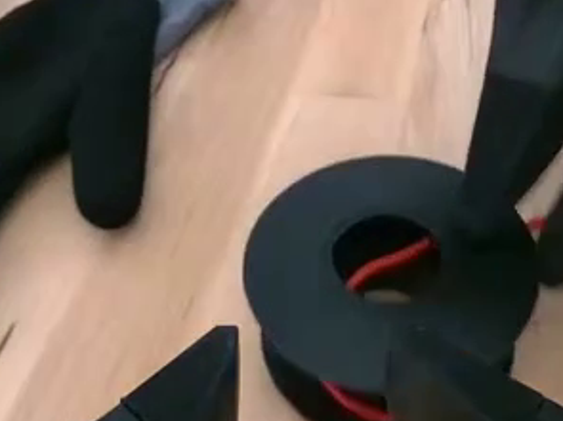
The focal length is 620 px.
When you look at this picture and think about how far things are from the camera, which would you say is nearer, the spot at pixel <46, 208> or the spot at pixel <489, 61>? the spot at pixel <489, 61>
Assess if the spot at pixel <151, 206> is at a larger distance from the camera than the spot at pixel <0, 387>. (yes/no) yes
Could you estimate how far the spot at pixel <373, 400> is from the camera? 13.2 cm
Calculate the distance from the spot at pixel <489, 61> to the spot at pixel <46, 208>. 15.1 cm
